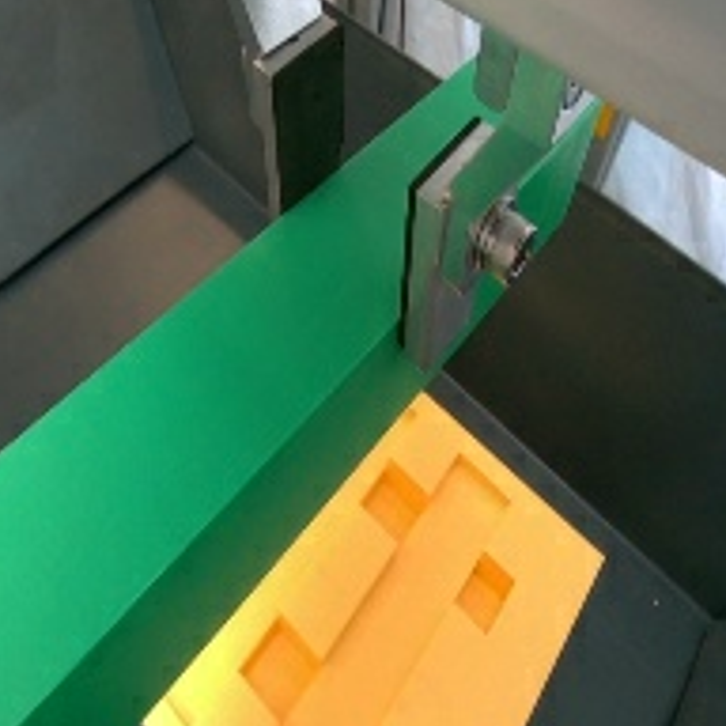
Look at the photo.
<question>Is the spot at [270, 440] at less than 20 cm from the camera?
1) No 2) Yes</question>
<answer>2) Yes</answer>
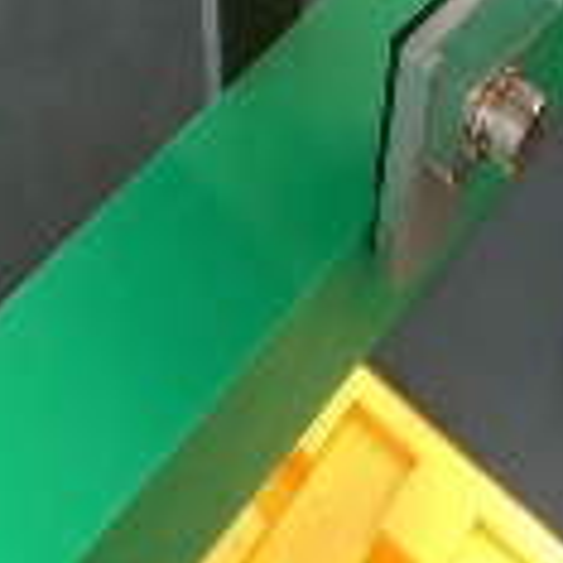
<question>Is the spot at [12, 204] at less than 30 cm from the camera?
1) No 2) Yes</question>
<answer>1) No</answer>
